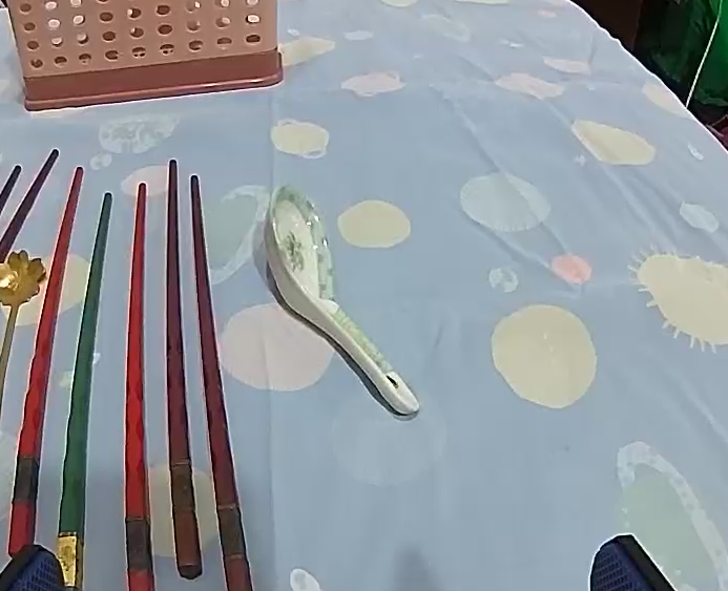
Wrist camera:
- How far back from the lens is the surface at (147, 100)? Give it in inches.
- About 16.3 in from the camera.
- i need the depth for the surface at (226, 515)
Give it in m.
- Roughly 0.196 m.
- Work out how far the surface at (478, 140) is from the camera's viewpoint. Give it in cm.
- Maybe 37.2 cm.
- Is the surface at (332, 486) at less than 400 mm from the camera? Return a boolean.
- True
